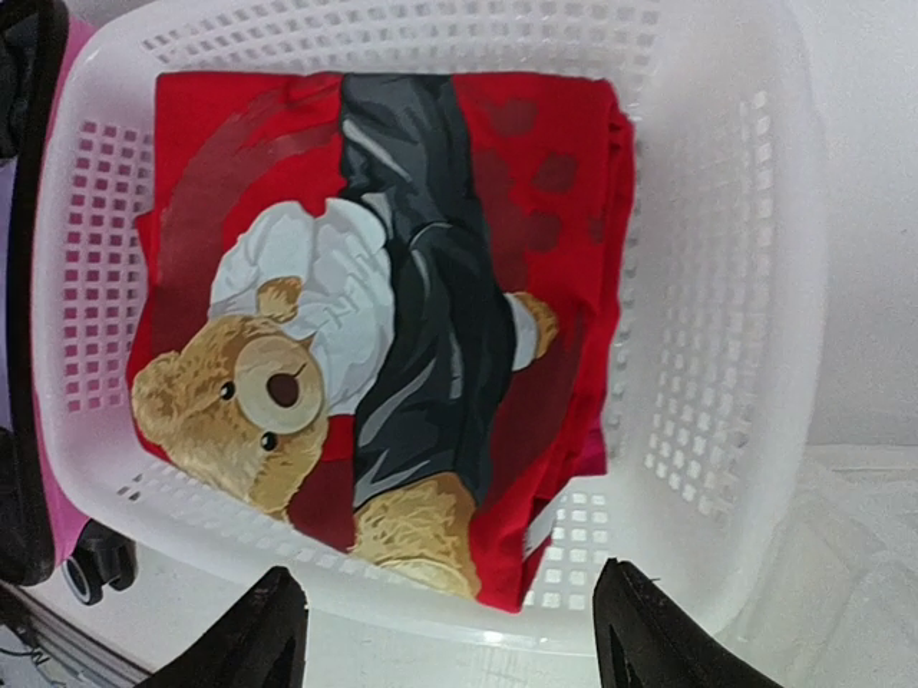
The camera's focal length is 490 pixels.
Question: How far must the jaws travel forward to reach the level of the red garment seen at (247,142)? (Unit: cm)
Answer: 18.2cm.

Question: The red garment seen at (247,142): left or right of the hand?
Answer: Left for the red garment seen at (247,142).

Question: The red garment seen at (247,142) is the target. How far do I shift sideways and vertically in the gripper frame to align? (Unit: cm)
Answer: To center the red garment seen at (247,142) on the tool axis, the gripper moves 10.2cm left and 8.2cm up.

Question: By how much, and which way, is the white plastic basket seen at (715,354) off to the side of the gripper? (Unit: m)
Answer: 0.102m right, more or less.

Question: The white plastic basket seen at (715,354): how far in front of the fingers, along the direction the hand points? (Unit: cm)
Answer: The white plastic basket seen at (715,354) is 9.0cm ahead.

